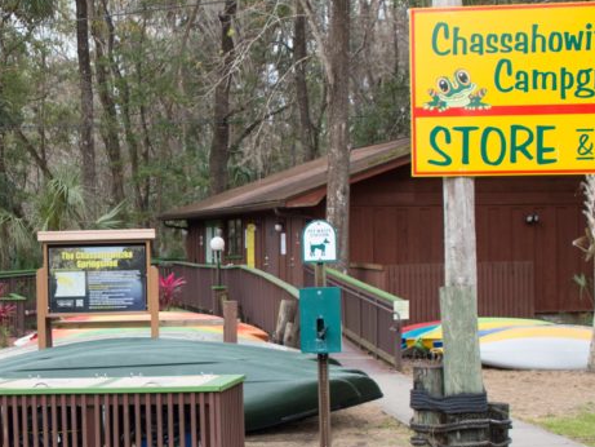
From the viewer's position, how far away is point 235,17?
3339 centimetres

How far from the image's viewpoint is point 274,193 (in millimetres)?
28513

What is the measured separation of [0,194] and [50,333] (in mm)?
23711

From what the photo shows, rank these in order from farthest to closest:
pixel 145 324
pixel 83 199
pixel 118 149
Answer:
1. pixel 118 149
2. pixel 83 199
3. pixel 145 324

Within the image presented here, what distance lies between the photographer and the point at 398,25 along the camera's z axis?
51741 millimetres

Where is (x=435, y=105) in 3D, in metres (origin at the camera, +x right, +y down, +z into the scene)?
(1.14, -0.98, 10.62)

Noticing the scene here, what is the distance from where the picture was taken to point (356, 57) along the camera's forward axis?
171ft

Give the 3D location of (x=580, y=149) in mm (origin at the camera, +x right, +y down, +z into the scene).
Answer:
(2319, -604, 10643)

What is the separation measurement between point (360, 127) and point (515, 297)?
24.0 m

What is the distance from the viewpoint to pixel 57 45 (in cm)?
5096

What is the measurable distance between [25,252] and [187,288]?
692 centimetres

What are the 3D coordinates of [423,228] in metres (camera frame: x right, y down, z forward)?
(2.60, 0.10, 26.24)

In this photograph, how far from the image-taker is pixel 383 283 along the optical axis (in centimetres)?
2227

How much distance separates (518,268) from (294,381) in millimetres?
11356

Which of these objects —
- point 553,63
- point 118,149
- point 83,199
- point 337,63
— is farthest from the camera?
point 118,149

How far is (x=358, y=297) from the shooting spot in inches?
833

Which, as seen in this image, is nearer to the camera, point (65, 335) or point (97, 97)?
point (65, 335)

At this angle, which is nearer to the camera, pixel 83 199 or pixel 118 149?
pixel 83 199

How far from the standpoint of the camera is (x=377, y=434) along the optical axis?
13204 millimetres

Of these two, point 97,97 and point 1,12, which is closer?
point 1,12

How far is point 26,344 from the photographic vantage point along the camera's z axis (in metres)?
23.2

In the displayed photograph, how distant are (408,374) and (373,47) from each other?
1459 inches

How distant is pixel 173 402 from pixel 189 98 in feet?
128
